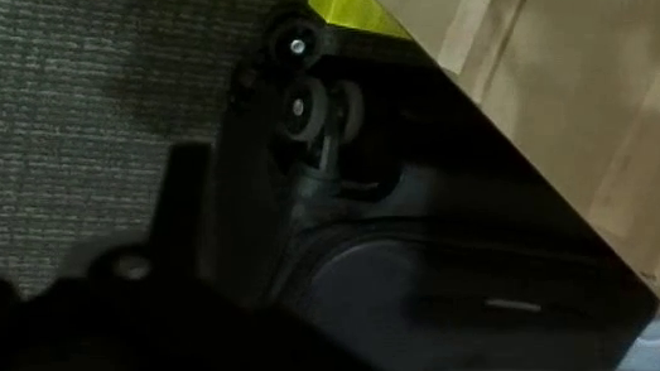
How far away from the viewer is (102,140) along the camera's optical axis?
834mm

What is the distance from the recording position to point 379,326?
732 millimetres

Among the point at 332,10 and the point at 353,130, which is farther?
the point at 332,10

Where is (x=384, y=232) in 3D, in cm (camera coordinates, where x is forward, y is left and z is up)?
(70.1, -4.0, -3.4)

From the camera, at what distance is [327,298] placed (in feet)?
2.314

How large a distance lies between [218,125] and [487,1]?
45.1 cm

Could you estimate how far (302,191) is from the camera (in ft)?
2.256

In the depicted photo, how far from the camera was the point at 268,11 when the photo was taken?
818mm

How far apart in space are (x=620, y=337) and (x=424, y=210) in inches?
9.19

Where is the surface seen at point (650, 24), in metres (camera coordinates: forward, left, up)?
(0.353, -0.122, 0.062)

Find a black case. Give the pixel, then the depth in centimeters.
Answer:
(391, 288), 71.7 centimeters

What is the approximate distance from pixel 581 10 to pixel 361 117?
1.002 ft

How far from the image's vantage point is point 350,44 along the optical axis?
82.8 cm

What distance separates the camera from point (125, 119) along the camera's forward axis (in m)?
0.829

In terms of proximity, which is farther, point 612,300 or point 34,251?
point 34,251

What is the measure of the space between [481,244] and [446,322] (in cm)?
7.2

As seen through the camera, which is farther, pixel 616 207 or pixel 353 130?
pixel 353 130

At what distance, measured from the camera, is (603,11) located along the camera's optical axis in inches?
14.90
